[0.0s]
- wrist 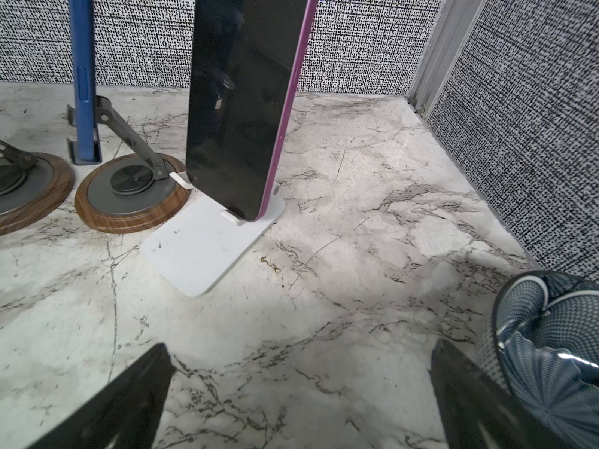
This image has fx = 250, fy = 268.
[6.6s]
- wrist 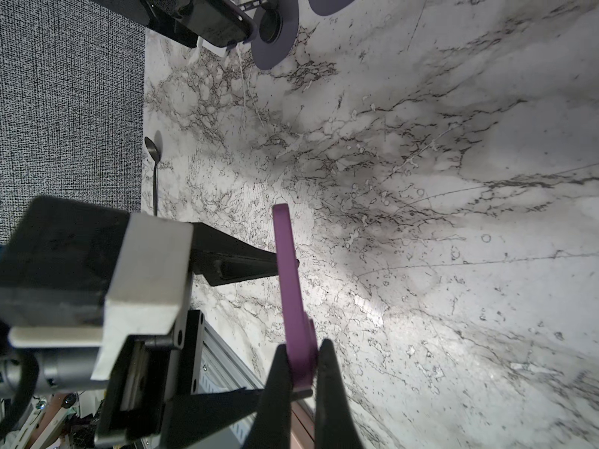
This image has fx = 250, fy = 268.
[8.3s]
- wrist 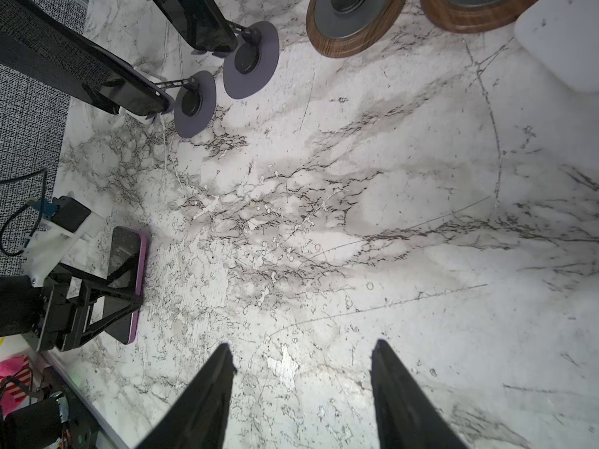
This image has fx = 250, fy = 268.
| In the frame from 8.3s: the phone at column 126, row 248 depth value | 355 millimetres |
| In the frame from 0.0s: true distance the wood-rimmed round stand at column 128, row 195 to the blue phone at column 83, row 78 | 103 millimetres |
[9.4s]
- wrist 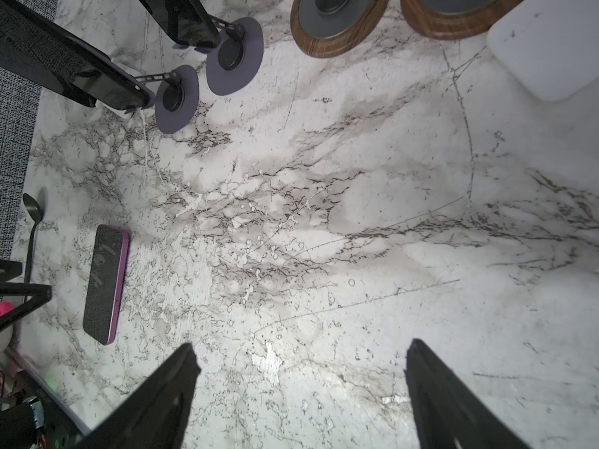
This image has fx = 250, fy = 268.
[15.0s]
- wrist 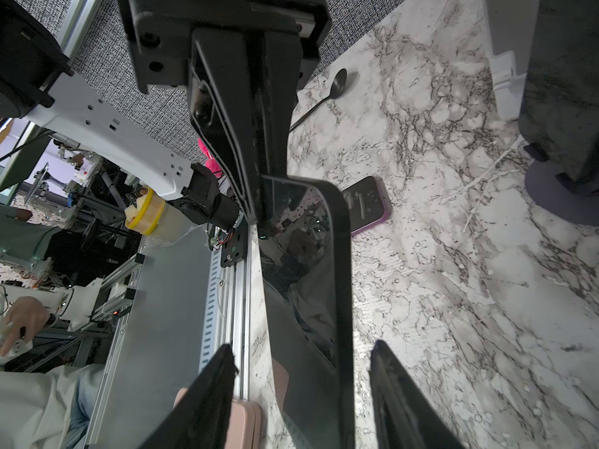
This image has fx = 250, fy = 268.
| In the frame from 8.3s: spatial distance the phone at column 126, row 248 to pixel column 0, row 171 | 444 millimetres |
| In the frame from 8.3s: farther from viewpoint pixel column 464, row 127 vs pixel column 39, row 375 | pixel column 39, row 375 |
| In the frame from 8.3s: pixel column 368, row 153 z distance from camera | 211 millimetres |
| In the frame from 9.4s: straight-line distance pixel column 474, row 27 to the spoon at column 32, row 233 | 701 millimetres |
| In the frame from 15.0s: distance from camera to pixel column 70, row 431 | 704 millimetres |
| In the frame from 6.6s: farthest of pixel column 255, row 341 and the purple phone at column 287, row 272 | pixel column 255, row 341 |
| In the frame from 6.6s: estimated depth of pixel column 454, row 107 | 184 millimetres |
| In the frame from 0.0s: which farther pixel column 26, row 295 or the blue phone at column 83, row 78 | pixel column 26, row 295 |
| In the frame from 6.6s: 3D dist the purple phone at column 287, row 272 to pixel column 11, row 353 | 150 millimetres |
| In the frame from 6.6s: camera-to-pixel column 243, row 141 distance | 348 millimetres |
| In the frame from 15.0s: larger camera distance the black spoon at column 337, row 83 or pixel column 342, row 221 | the black spoon at column 337, row 83 |
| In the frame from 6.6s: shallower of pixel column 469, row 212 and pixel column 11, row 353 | pixel column 11, row 353 |
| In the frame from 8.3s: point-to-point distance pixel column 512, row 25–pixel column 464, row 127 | 69 millimetres |
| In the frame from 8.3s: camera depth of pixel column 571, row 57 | 151 millimetres |
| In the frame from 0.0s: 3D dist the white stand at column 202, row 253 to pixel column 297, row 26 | 151 millimetres |
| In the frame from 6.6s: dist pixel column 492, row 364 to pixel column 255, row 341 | 279 millimetres |
